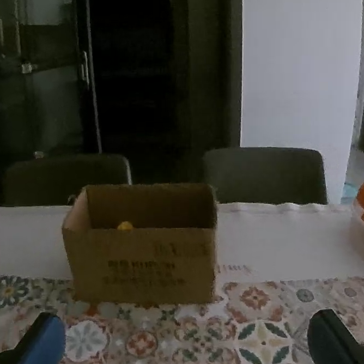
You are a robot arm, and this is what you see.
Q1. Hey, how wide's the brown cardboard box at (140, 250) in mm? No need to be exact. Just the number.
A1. 229

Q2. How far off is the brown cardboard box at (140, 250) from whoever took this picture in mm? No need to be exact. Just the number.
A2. 486

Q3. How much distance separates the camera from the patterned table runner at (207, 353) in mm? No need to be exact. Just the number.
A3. 457

